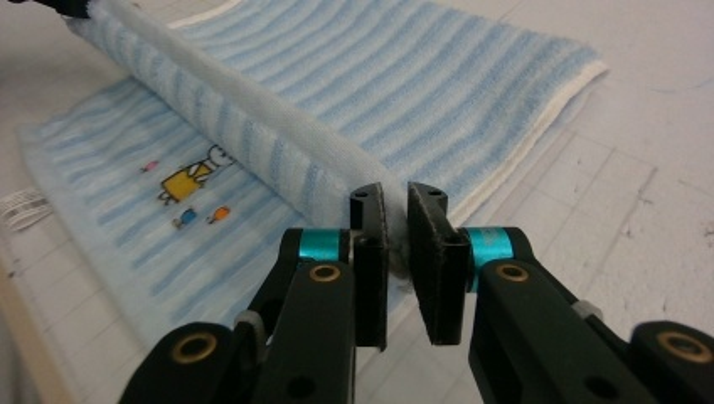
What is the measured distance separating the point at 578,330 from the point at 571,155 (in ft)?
0.52

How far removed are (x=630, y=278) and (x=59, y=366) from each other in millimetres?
225

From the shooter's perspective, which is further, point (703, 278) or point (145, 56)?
point (145, 56)

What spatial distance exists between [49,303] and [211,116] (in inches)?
4.29

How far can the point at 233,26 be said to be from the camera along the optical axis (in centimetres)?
29.8

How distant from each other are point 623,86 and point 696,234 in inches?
4.07

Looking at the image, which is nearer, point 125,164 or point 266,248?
point 266,248

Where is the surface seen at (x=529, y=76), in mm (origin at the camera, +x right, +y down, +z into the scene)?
(101, -73, 213)

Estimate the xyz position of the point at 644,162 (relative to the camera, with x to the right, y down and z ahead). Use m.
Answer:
(0.141, -0.019, 0.178)

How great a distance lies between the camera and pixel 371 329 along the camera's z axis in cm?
7.9

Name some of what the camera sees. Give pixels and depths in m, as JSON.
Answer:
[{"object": "towel", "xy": [379, 76], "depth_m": 0.238}]

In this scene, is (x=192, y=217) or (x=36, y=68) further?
(x=36, y=68)

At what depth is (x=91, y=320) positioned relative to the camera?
0.495 feet

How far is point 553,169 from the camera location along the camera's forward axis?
0.18 meters

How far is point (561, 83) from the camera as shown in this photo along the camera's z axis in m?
0.20

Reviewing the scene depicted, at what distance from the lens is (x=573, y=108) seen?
206 millimetres

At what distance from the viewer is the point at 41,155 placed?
21.9cm

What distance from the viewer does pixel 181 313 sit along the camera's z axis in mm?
149
